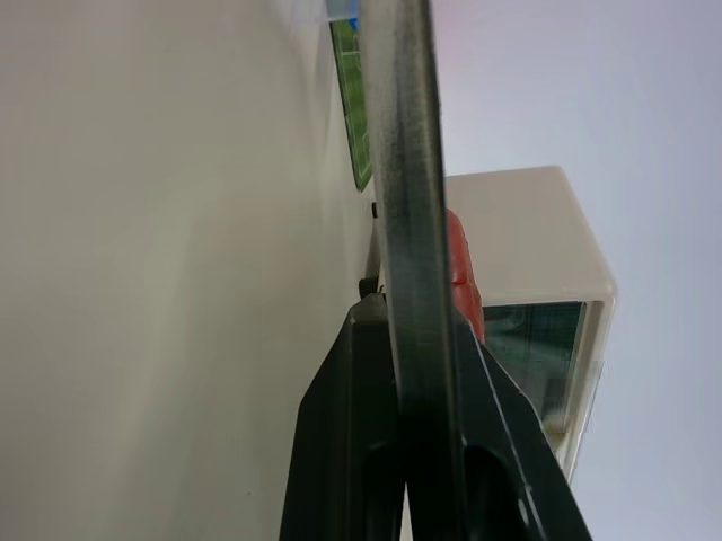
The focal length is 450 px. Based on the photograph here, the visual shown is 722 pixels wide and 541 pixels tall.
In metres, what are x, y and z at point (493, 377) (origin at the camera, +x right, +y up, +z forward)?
(0.020, -0.016, 0.067)

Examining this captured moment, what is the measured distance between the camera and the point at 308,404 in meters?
0.067

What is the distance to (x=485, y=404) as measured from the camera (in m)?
0.063

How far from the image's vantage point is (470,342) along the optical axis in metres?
0.070

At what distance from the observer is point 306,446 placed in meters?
0.061

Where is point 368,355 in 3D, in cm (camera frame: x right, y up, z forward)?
(0.1, -1.3, 7.0)

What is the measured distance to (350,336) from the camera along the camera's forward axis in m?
0.073

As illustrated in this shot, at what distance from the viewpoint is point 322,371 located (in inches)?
2.79

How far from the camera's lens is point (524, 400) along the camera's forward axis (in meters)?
0.066

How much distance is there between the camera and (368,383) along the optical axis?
0.066m

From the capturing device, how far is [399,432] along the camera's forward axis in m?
0.061

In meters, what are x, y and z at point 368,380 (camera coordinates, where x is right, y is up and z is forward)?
(0.001, -0.016, 0.066)
